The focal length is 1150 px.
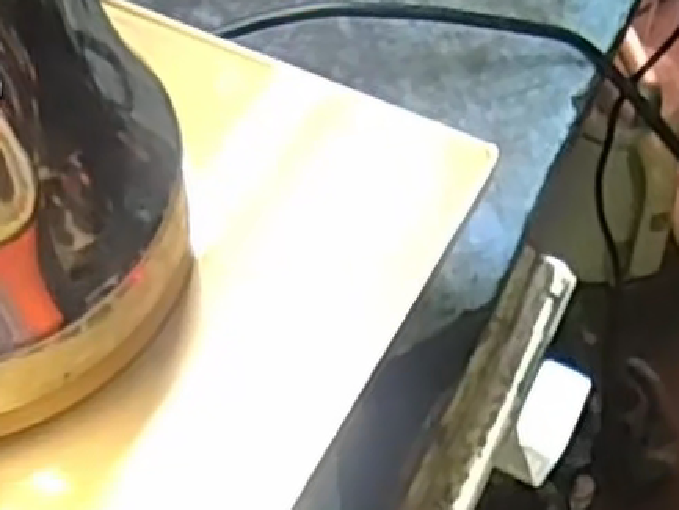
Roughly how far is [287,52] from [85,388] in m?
0.20

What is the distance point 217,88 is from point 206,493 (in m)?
0.15

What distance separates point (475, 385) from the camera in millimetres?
433

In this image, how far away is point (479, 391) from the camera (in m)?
0.43

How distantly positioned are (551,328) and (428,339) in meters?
0.07

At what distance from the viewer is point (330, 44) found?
0.50 meters

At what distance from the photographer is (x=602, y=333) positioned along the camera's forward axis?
4.459ft

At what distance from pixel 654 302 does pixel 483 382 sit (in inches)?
38.46

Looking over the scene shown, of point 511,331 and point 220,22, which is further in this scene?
point 220,22

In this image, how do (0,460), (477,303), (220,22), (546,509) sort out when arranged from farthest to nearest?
(546,509)
(220,22)
(477,303)
(0,460)

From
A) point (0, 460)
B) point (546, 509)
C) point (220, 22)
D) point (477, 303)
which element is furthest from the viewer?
point (546, 509)

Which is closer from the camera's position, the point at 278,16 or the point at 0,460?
the point at 0,460

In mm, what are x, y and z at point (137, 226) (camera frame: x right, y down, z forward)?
(-55, -8, 318)

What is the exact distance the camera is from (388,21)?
20.06 inches

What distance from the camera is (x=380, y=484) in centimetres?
38.5

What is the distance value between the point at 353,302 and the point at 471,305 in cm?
7.0

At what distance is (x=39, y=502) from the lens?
1.054 ft

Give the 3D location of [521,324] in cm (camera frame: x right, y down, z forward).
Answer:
(7.1, 2.7, 44.8)

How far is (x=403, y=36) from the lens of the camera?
0.50 metres

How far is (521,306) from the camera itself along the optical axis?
452 millimetres

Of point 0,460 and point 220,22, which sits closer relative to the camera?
point 0,460

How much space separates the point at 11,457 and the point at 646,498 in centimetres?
101.9

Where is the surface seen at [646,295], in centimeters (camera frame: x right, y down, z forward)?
(36.7, 4.9, 136.1)
